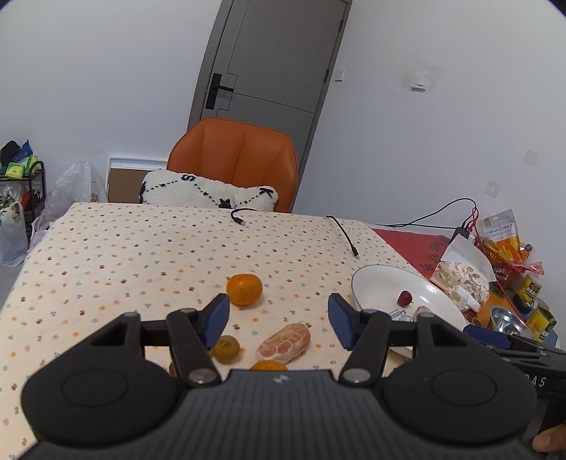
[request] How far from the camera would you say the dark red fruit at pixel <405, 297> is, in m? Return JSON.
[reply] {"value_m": 0.377}
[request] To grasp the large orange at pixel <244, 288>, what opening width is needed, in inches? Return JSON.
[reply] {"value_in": 1.7}
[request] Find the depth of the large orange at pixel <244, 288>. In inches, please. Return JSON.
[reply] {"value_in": 11.6}
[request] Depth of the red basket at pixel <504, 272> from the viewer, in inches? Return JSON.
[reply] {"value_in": 22.8}
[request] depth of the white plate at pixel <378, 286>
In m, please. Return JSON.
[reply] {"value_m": 0.399}
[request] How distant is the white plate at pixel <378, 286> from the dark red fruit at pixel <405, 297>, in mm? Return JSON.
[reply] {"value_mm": 50}
